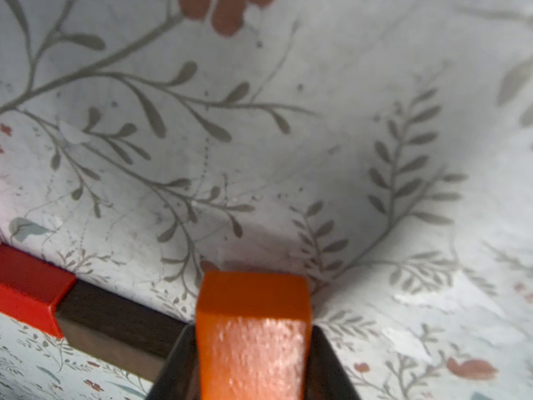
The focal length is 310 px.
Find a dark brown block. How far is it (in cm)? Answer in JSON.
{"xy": [106, 324], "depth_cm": 12.1}
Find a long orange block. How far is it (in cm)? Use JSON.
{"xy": [252, 312], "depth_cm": 7.5}
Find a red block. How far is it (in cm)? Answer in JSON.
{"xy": [16, 284], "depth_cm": 12.2}
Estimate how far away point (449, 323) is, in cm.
8.4
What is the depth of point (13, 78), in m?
0.08
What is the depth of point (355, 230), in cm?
7.4
